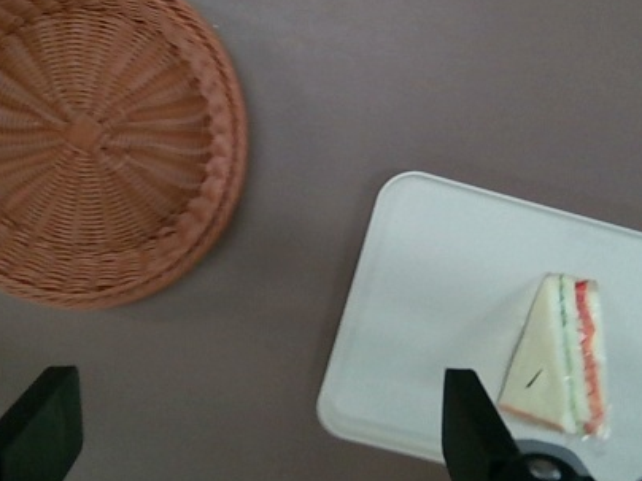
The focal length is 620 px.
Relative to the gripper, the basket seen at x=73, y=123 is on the left.
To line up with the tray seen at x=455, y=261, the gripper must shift right.
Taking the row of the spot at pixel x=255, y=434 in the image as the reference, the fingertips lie above it.
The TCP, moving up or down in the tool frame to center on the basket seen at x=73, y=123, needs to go 0.04 metres up.
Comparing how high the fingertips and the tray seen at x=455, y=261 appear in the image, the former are lower.
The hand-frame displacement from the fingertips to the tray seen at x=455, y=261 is 0.15 metres right, 0.09 metres down and 0.40 metres forward.
